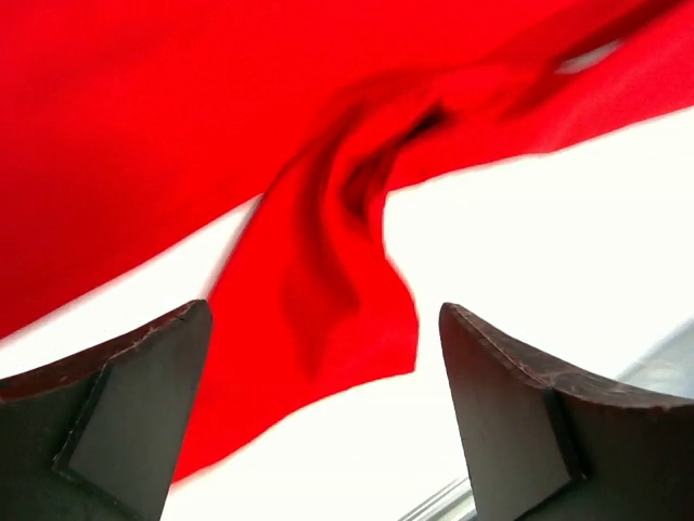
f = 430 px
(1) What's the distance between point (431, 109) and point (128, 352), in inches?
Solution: 7.9
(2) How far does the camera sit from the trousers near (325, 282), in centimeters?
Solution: 25.0
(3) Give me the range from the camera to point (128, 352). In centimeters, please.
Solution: 9.8
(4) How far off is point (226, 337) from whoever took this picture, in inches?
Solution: 9.5
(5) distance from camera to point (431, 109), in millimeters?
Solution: 240
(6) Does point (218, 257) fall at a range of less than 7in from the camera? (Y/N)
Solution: N
